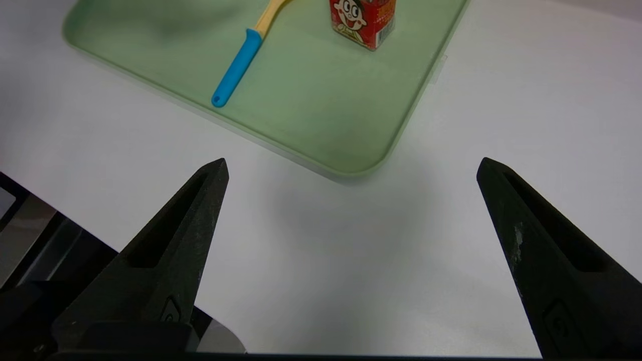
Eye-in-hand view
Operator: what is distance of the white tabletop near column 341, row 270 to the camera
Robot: roughly 246 millimetres
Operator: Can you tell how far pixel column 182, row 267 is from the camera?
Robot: roughly 82 millimetres
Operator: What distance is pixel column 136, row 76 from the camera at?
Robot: roughly 320 millimetres
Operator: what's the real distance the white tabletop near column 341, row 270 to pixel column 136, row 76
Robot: roughly 273 millimetres
